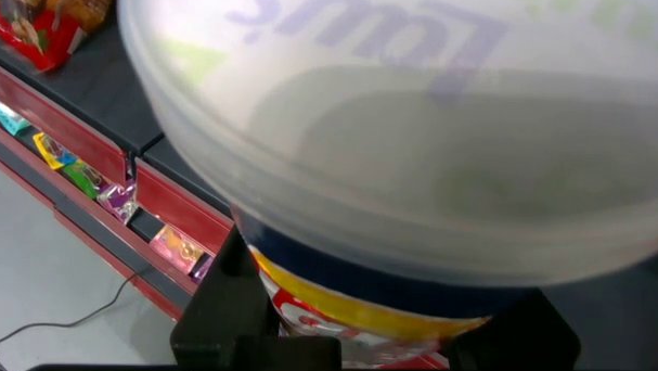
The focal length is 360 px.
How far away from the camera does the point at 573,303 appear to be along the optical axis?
24.8 cm

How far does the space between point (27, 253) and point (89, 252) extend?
7.98 inches

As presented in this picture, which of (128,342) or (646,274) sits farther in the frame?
(128,342)

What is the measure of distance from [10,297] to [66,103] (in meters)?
1.132

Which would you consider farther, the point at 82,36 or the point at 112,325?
the point at 112,325

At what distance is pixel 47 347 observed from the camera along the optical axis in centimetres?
104.5

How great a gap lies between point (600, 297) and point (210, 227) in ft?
0.955

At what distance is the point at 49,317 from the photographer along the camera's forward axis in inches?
42.47

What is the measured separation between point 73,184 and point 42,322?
1.953 feet

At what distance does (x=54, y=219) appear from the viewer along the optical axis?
122.5cm

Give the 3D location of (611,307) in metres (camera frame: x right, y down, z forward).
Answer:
(0.195, 0.084, 0.248)

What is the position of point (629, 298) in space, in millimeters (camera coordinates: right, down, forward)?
(210, 79, 253)

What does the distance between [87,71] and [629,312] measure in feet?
1.726

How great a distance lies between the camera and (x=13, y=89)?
374mm

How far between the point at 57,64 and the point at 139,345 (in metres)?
0.938

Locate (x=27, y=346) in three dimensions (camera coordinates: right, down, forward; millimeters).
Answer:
(-886, 473, 1046)

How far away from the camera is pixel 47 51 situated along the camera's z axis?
37.0cm

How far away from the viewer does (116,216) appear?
73.4cm

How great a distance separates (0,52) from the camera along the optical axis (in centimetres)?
38.7

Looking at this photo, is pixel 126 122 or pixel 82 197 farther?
pixel 82 197

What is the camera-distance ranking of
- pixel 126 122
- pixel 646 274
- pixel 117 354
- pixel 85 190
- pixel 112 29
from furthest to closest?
1. pixel 117 354
2. pixel 85 190
3. pixel 112 29
4. pixel 126 122
5. pixel 646 274

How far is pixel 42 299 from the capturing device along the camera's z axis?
1102 millimetres

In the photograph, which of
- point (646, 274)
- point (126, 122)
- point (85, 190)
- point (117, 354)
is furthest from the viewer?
point (117, 354)
